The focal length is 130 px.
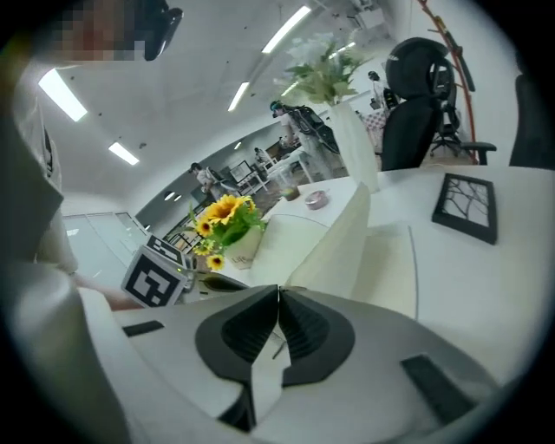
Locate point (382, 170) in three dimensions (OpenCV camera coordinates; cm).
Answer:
(30.3, -14.3, 30.3)

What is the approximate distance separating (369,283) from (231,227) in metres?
0.253

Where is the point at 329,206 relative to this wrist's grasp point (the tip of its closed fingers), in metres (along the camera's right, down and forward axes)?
(0.145, -0.087, 0.223)

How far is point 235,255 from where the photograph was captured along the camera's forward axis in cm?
29.0

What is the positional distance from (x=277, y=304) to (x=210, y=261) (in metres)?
0.179

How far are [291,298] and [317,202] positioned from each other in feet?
0.951

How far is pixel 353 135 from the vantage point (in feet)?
0.677

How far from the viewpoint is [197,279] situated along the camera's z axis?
0.172 m

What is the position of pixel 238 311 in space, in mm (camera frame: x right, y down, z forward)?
(-21, 51, 62)

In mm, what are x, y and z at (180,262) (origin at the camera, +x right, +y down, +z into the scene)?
(-130, 57, 147)

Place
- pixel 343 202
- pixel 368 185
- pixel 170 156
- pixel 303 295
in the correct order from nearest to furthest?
pixel 303 295 → pixel 368 185 → pixel 343 202 → pixel 170 156

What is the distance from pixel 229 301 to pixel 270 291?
0.111ft

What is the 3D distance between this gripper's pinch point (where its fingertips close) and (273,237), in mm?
182

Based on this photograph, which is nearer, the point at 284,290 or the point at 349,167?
the point at 284,290

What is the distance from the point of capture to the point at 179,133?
10.023 ft

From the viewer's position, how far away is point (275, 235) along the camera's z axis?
0.945ft

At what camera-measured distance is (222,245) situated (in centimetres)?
27.1

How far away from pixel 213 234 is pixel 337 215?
272 mm

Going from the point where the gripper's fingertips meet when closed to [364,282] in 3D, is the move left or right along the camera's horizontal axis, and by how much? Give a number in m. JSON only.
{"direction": "right", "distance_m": 0.122}

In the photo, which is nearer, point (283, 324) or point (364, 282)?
point (283, 324)

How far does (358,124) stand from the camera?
196 millimetres

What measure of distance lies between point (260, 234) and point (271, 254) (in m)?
0.056

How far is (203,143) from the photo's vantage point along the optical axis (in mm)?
3630

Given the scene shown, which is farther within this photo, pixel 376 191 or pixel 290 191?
pixel 290 191

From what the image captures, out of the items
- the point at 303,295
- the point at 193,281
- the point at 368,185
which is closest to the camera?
the point at 303,295

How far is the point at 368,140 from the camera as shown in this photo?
20.9 cm

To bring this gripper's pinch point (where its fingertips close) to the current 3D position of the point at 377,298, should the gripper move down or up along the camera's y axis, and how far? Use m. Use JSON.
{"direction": "down", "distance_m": 0.042}
